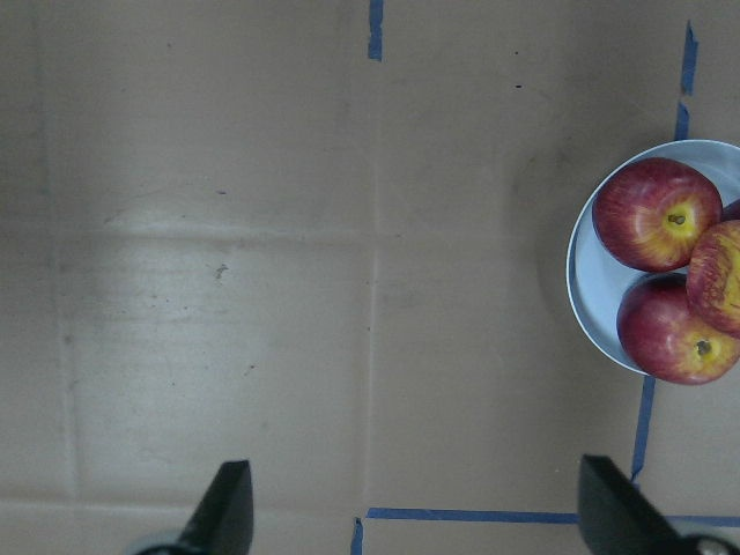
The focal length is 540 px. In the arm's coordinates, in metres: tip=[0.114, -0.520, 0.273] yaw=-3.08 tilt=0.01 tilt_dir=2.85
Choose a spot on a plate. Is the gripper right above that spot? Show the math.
Plate: at (597, 278)
Where the gripper would land: (386, 315)
Offset right in the image ~ 0.162 m
Offset up in the image ~ 0.027 m
Image right, in the arm's axes = (cos(yaw), sin(yaw)) = (cos(-3.08), sin(-3.08)) = (-0.998, -0.062)
Image up, in the arm's axes = (-sin(yaw), cos(yaw)) = (0.062, -0.998)
Move = offset right * image right + offset up * image up = 0.162 * (-0.998, -0.062) + 0.027 * (0.062, -0.998) = (-0.160, -0.037) m
Target = tip + move = (0.114, -0.520) + (-0.160, -0.037) = (-0.046, -0.557) m
Distance to move = sqrt((-0.160)**2 + (-0.037)**2) = 0.164 m
Lined up (within 0.02 m)? 0.164 >= 0.02, so no
